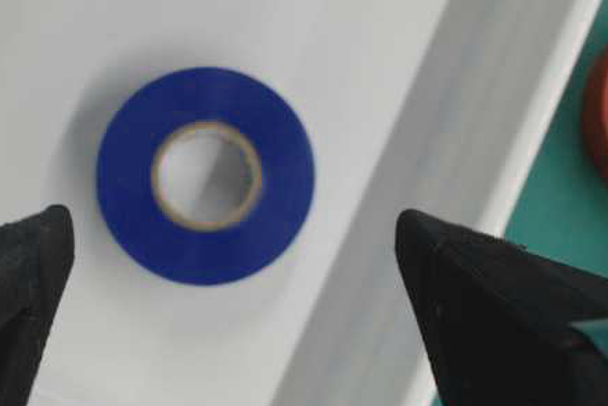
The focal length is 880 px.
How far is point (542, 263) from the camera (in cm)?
13.0
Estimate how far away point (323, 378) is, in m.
0.315
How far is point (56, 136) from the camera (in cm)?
31.6
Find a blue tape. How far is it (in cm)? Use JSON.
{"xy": [179, 99], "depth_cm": 30.1}
